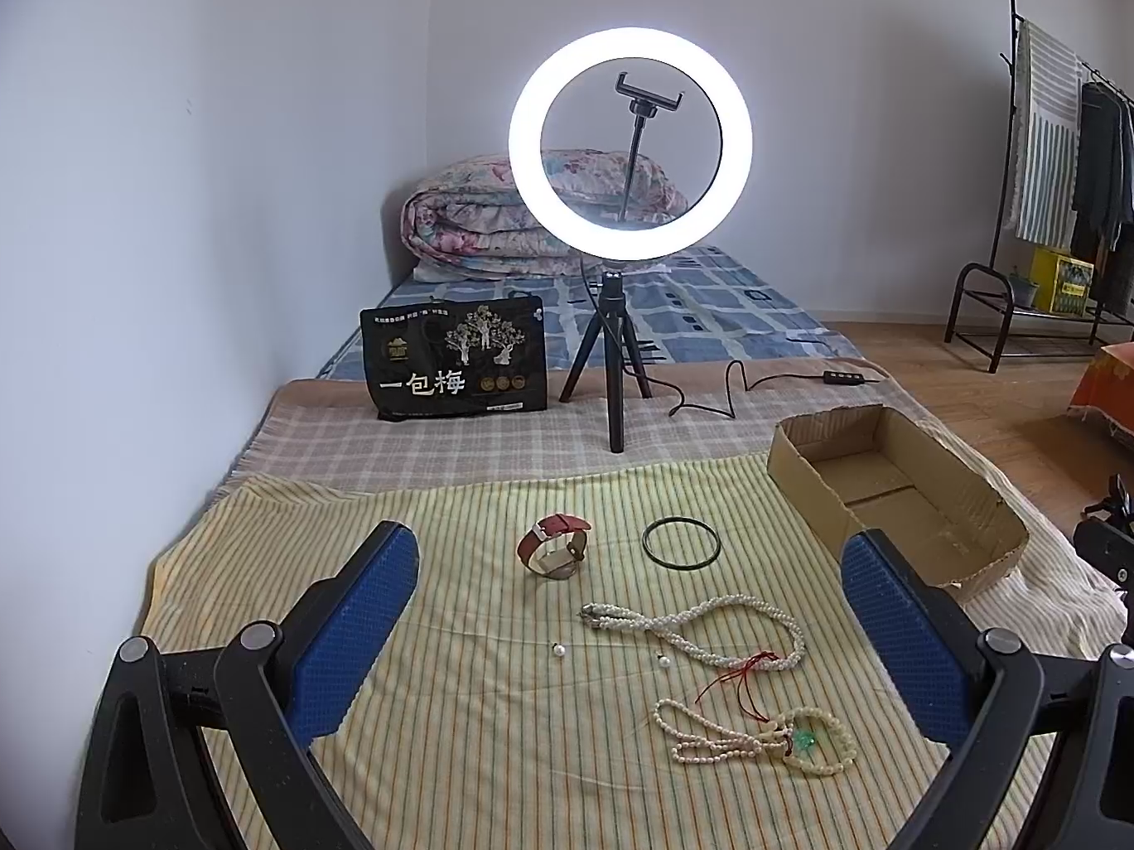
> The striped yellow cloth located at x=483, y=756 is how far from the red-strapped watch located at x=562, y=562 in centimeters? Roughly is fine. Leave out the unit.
19
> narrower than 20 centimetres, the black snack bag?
yes
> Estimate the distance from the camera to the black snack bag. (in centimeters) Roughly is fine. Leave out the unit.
60
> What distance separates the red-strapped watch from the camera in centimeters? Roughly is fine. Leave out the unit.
41
